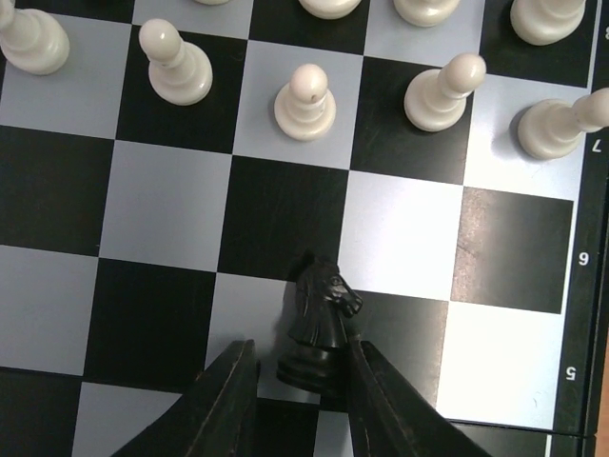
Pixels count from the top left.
How far from the camera would you say the point at (564, 43) is in centimeters? Answer: Roughly 10.3 cm.
What is the depth value of the point at (21, 123) in centimeters? Answer: Its depth is about 9.8 cm.
Give me the depth of the point at (104, 180). Measure in centimeters. Answer: Somewhere near 9.8 cm.
Please estimate how far the point at (564, 43) lies from the point at (370, 118). Measure in centimeters. Answer: Looks like 5.9 cm.
What is the distance between the point at (104, 180) and the point at (476, 144), measured point to point in centimeters? Answer: It comes to 10.1 cm.
